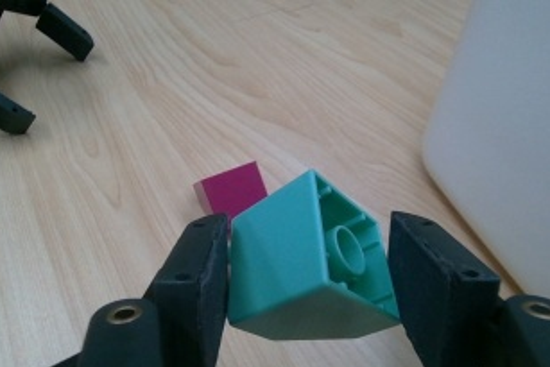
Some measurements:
In pixel coordinates with the origin at the top-left and y increasing downward, which has the smaller y value: the magenta block at pixel (232, 190) or the small teal block at pixel (310, 278)? the magenta block
If the photo were flipped upside down, which of the magenta block at pixel (232, 190) or the small teal block at pixel (310, 278) would end up nearer the top edge? the small teal block
Someone says the magenta block at pixel (232, 190) is nearer to the camera than the small teal block at pixel (310, 278). Are they right? no
